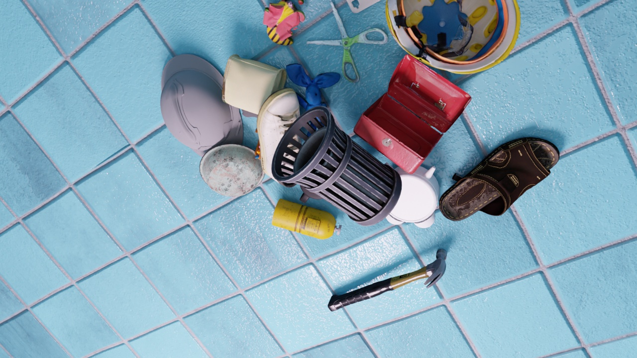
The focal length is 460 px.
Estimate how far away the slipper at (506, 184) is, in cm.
96.3
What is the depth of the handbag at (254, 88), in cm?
99.2
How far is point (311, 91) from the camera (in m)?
0.96
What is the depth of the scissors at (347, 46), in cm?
95.4
